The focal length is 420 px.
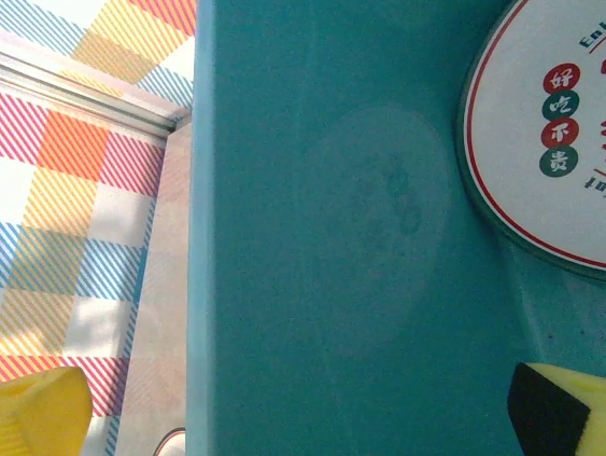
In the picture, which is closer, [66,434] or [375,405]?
[66,434]

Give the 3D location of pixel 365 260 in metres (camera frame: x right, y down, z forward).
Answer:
(0.023, 0.012, 0.158)

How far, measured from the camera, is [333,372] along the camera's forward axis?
0.128 metres

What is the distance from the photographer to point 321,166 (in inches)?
6.26

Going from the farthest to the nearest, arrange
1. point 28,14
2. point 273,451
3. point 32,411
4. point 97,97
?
point 97,97, point 28,14, point 273,451, point 32,411

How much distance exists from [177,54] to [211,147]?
437mm

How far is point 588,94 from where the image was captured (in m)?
0.198

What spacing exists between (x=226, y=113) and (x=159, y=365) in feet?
1.524

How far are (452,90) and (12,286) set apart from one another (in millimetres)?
599

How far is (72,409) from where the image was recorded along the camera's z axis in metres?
0.086

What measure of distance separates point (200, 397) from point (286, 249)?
0.050 metres

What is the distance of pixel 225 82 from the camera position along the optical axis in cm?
14.2

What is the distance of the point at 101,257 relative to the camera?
2.117ft

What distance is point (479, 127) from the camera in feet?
0.742

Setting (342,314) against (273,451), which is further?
(342,314)

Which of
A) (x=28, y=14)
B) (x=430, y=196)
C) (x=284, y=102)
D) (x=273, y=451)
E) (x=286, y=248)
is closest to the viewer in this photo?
(x=273, y=451)

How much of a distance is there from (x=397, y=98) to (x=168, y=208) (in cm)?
46.4

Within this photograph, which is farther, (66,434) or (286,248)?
(286,248)

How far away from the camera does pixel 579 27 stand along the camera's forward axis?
0.674 feet

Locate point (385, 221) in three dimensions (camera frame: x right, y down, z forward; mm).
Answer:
(34, -3, 175)

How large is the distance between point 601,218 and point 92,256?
2.102 ft

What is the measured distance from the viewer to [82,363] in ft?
2.025

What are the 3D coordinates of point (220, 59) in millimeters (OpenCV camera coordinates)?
(-28, -58, 144)
